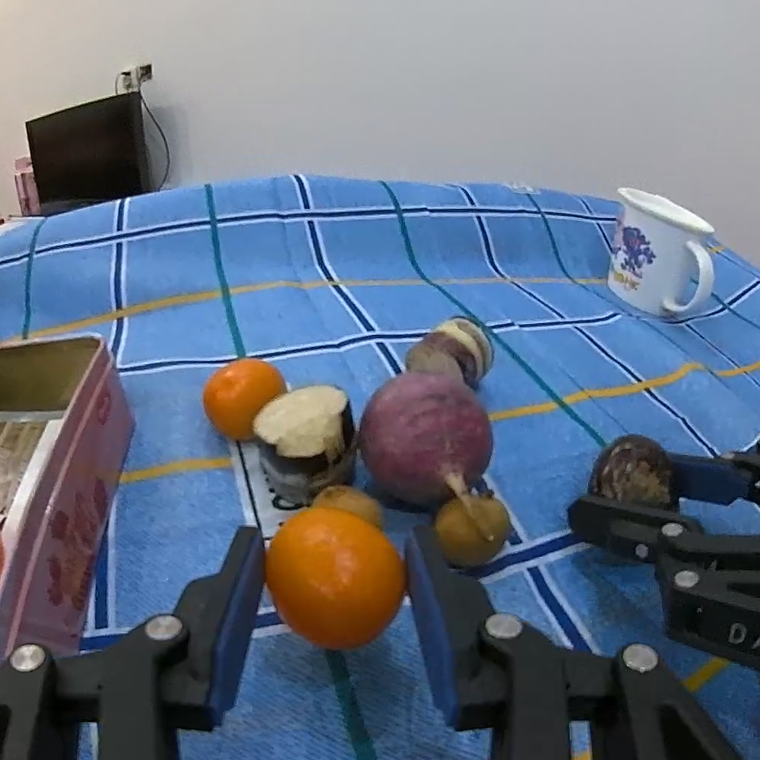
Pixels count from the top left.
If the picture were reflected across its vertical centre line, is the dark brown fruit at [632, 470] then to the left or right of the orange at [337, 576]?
left

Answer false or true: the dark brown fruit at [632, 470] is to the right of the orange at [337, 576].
true

